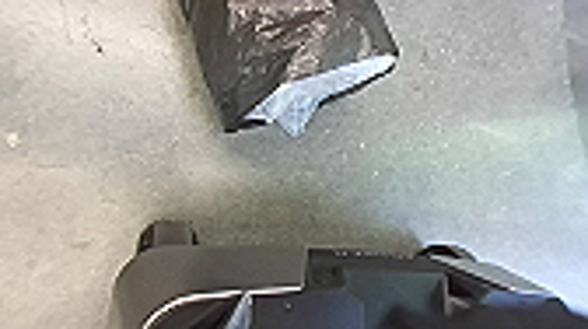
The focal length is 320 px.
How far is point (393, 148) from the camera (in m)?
0.733
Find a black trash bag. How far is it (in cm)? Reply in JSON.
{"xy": [292, 50], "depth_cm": 38.9}
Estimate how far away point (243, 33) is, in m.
0.390
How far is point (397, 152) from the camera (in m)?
0.738
